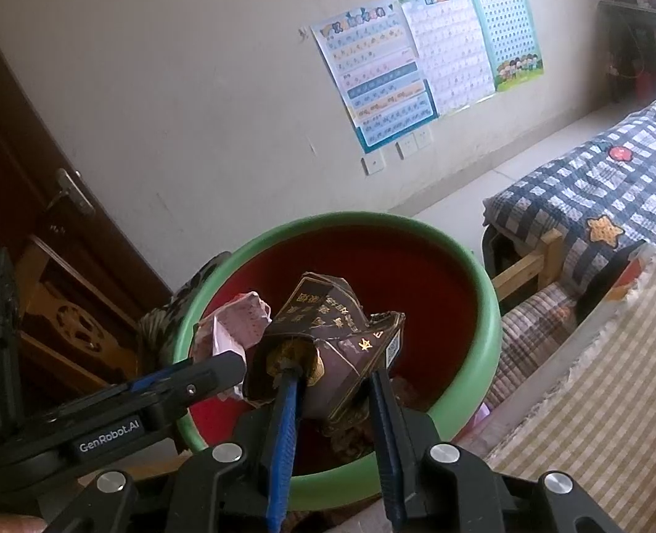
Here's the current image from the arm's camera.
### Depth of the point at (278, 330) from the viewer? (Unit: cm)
12.1 cm

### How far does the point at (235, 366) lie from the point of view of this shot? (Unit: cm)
19.2 cm

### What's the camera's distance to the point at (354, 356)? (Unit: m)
0.116 m

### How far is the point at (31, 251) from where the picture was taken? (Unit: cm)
81.0 cm

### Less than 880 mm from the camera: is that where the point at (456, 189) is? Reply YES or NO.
NO

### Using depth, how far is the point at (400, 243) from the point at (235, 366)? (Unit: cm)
17.9 cm

